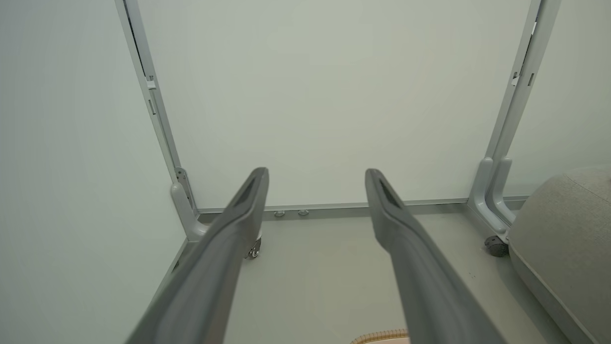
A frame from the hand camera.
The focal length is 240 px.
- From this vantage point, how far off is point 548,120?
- About 0.663 m
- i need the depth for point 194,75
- About 0.579 m
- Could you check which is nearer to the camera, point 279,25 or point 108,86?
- Point 108,86
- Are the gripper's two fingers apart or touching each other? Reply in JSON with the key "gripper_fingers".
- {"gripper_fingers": "apart"}
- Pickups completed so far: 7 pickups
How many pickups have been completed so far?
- 7 pickups
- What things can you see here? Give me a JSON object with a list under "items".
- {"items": ["gripper fingers", "white panels", "grey metal frame posts", "caster wheel", "grey upholstered object", "pale floor", "curved tan edge of an object"]}
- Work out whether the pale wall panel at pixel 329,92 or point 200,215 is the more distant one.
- Point 200,215
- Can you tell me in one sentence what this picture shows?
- Two grey gripper fingers point toward white panels in grey frames standing on a pale floor, with a rounded grey upholstered object at the right and the curved tan edge of something at the bottom.
